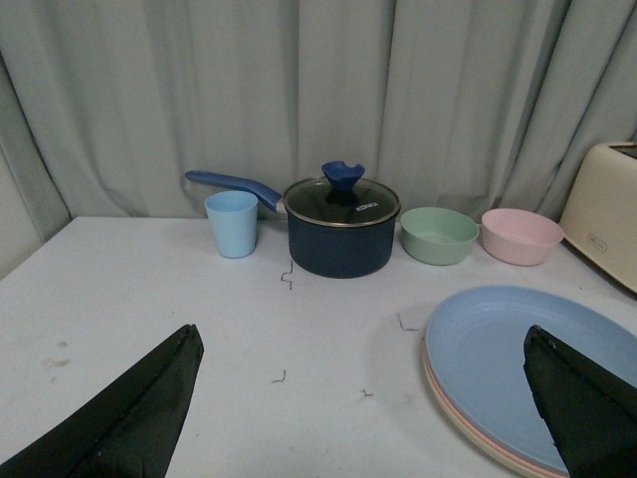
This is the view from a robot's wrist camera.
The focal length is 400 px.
The remaining forward travel before the fingers are even with the blue plate at (476, 331) is 0.27 metres.
Along its own axes, the gripper should go toward the blue plate at (476, 331) by 0.17 metres to the right and 0.24 metres down.
